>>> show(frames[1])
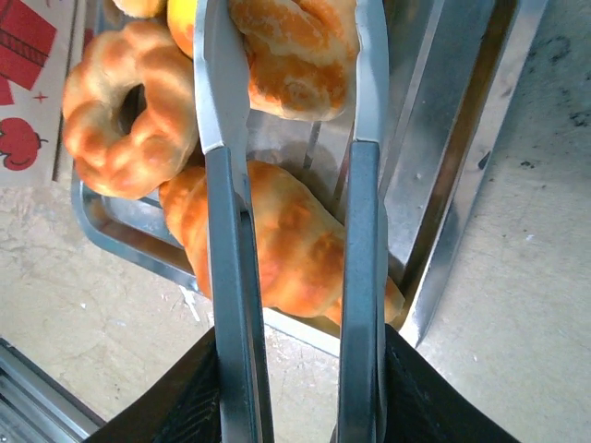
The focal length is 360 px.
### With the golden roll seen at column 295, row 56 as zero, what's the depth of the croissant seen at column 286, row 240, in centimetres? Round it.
4

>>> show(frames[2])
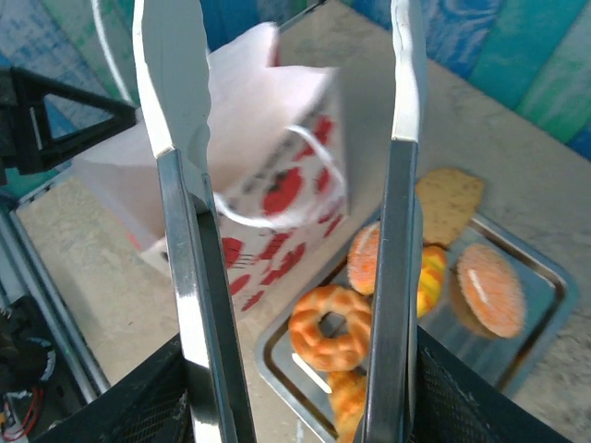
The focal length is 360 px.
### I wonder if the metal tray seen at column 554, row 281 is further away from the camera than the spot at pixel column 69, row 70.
Nope

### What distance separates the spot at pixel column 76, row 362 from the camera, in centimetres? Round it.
48

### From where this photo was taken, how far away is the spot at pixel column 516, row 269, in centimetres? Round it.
47

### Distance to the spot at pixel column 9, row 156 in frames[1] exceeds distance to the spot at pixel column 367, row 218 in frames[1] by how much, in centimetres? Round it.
17

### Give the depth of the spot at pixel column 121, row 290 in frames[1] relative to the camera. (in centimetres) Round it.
28

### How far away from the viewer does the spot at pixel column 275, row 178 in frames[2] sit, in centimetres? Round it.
30

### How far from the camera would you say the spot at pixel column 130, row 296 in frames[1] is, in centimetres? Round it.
27

